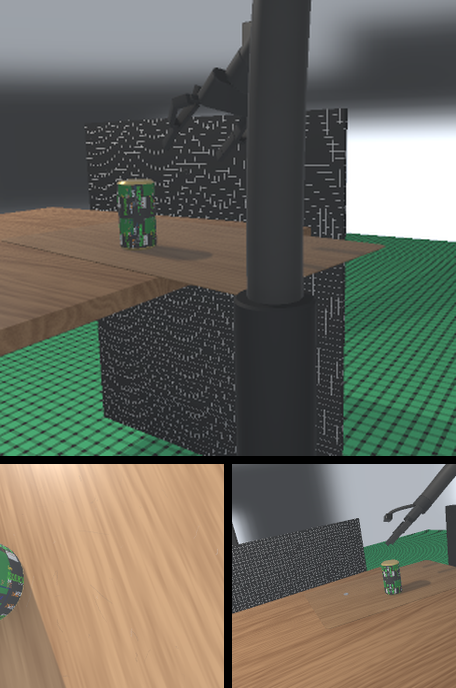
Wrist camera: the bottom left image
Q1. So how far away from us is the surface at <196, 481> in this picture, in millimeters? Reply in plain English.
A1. The depth of the surface at <196, 481> is 261 mm.

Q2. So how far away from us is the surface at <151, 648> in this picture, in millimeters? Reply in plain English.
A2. The depth of the surface at <151, 648> is 249 mm.

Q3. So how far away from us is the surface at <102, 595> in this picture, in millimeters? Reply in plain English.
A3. The depth of the surface at <102, 595> is 259 mm.

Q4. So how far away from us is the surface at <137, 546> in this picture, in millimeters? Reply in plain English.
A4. The depth of the surface at <137, 546> is 260 mm.

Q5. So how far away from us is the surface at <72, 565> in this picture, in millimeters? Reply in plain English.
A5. The depth of the surface at <72, 565> is 265 mm.

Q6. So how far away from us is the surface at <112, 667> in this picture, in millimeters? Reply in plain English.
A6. The depth of the surface at <112, 667> is 251 mm.

